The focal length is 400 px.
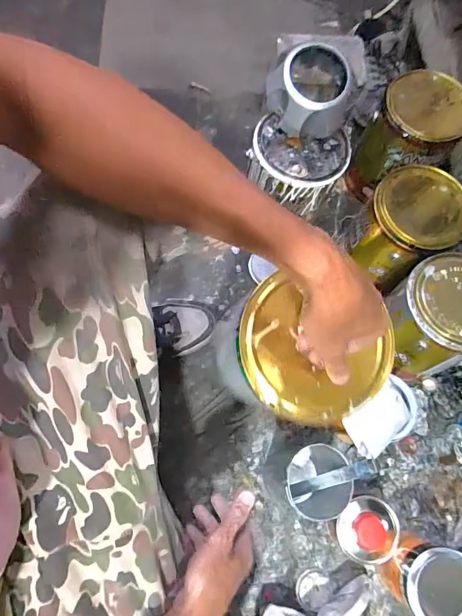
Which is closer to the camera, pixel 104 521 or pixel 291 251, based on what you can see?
pixel 291 251

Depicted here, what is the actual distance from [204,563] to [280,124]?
0.630 meters

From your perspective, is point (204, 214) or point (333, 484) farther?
point (333, 484)

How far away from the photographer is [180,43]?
1.299 meters

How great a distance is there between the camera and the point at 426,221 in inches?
26.11

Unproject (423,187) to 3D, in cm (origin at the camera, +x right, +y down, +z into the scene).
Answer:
(32.1, -20.0, 67.9)

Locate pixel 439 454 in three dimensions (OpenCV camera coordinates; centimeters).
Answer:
(39.3, 27.8, 75.0)

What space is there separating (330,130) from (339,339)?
48.0 centimetres

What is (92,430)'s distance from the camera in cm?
35.5

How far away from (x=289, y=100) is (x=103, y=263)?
1.516 ft

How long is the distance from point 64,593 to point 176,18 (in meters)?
1.453

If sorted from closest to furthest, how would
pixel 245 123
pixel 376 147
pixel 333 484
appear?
pixel 333 484 < pixel 376 147 < pixel 245 123

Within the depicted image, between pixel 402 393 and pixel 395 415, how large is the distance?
0.170ft

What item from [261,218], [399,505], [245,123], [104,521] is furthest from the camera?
[245,123]

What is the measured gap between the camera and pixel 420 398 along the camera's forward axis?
772mm

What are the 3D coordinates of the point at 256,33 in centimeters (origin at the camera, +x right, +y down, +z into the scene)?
(7.6, -82.9, 124.5)

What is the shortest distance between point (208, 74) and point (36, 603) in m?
1.444

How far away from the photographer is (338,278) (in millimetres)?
279

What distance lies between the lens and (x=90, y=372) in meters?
0.347

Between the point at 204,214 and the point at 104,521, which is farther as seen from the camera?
the point at 104,521

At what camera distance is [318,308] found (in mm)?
290

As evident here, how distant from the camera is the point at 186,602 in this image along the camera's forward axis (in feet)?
1.203

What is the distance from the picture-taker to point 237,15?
121.3 centimetres
